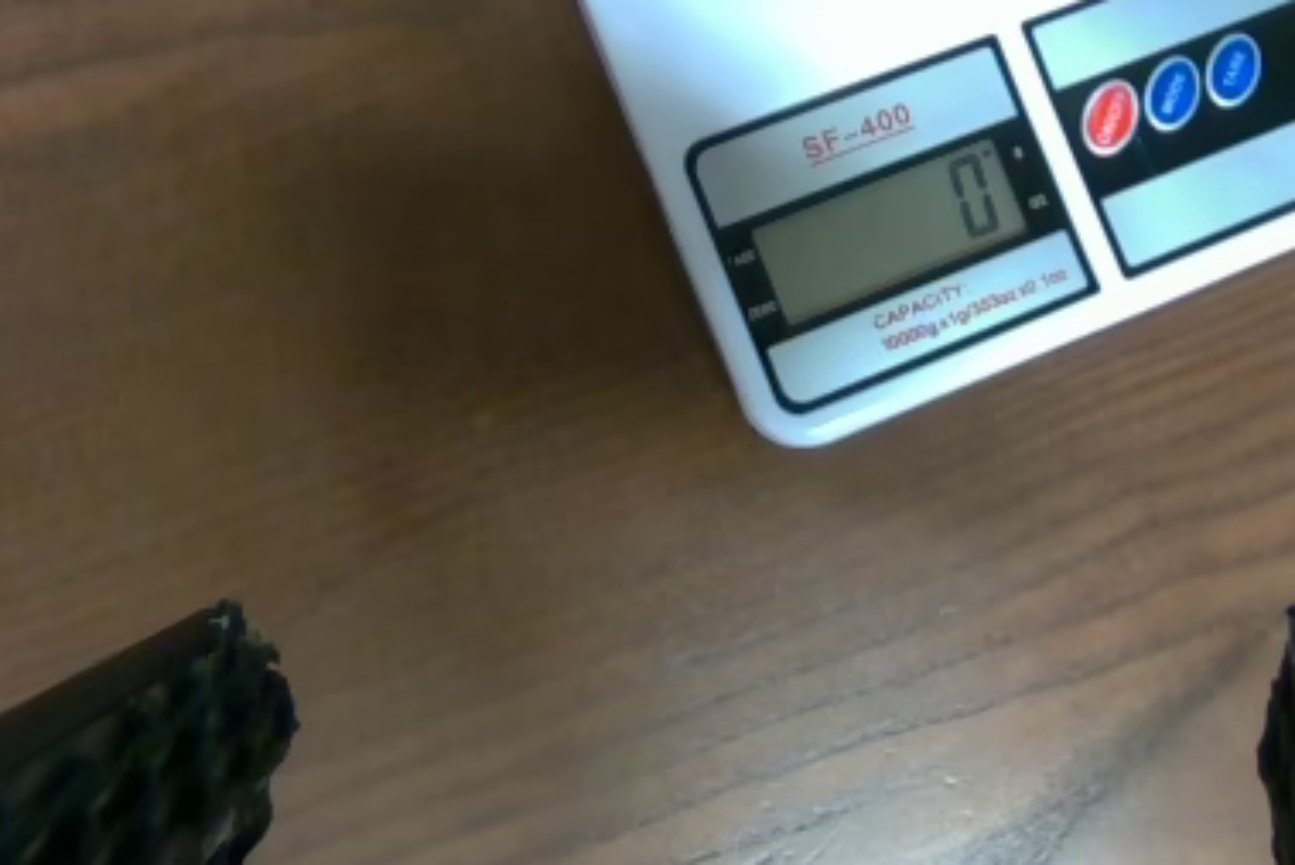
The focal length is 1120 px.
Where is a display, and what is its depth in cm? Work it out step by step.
Position in the image: (931, 213)
Endpoints: (769, 279), (1010, 182)
Size in pixels = √((1010 - 769)² + (279 - 182)²) = 260 px
Real size ≈ 5.1 cm
Depth = focal length · real size / size in pixels = 1120 · 5.1 / 260 = 22.0 cm
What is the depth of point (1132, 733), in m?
0.216
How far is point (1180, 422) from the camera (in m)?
0.230
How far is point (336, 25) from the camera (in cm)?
23.5
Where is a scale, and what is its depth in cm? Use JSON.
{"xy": [1016, 97], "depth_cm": 22.1}
